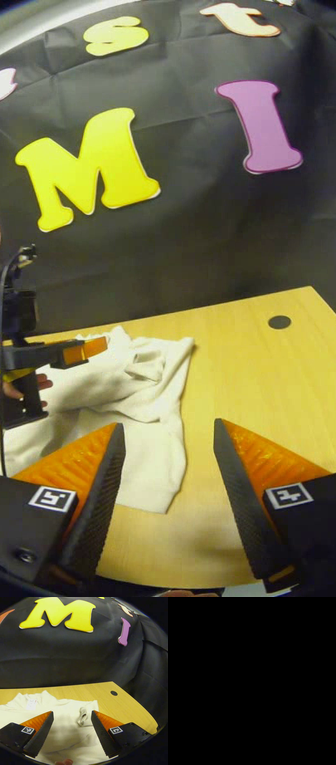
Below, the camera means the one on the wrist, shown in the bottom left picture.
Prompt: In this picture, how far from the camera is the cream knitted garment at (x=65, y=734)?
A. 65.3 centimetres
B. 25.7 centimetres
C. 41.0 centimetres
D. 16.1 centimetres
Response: D.

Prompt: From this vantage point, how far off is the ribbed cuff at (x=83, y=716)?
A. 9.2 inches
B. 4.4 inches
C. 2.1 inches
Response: A.

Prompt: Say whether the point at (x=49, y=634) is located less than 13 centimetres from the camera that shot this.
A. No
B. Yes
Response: A.

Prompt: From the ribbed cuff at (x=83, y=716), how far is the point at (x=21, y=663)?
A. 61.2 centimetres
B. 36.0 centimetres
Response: B.

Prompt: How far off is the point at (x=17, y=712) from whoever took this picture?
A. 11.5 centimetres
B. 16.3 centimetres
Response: B.

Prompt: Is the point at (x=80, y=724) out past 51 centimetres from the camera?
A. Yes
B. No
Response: B.

